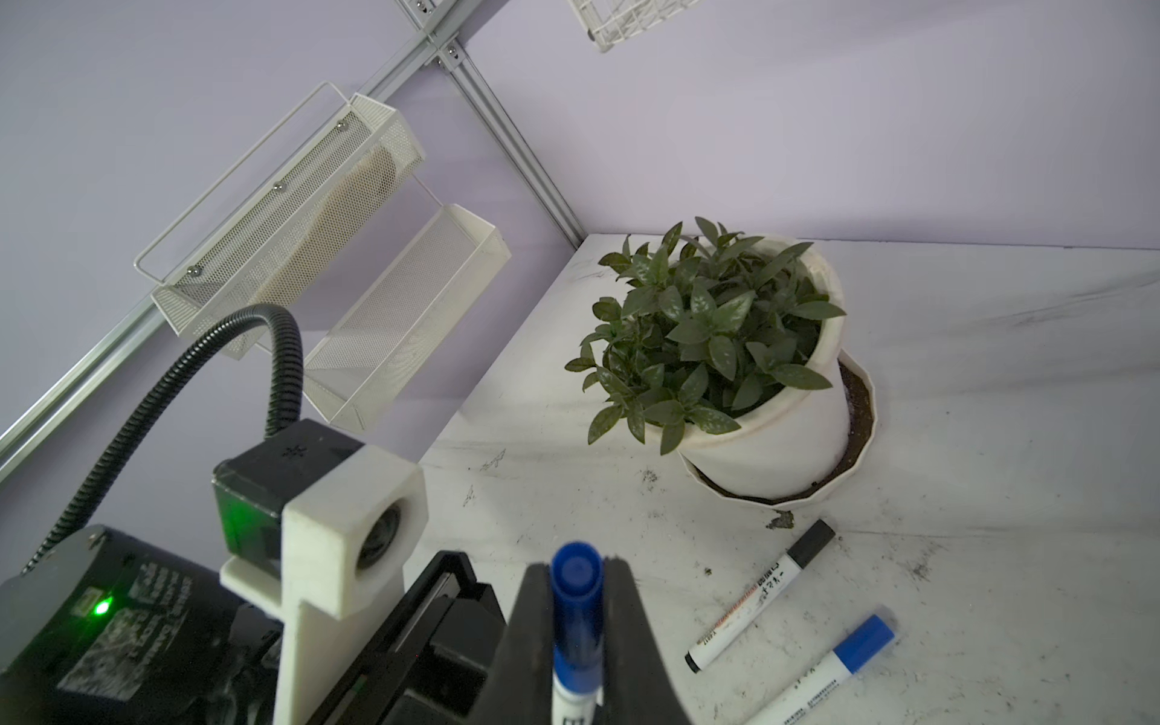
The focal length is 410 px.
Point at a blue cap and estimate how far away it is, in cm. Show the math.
Pixel: (872, 635)
Edge pixels: (843, 662), (886, 624)
Size in pixels = sqrt((886 - 843)^2 + (662 - 624)^2) = 57 px
Physical size ≈ 3.4 cm
Depth = focal length * physical size / size in pixels = 410 * 3.4 / 57 = 24.5 cm
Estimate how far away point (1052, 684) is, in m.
0.21
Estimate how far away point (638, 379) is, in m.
0.26
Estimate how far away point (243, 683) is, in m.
0.16
